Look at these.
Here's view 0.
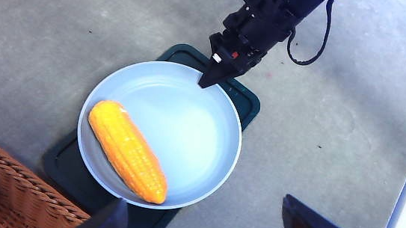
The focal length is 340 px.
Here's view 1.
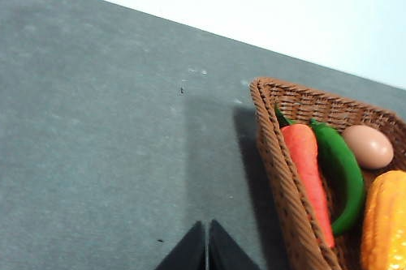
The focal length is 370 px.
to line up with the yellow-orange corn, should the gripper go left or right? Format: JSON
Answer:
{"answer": "right"}
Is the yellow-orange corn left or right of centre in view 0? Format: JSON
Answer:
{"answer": "left"}
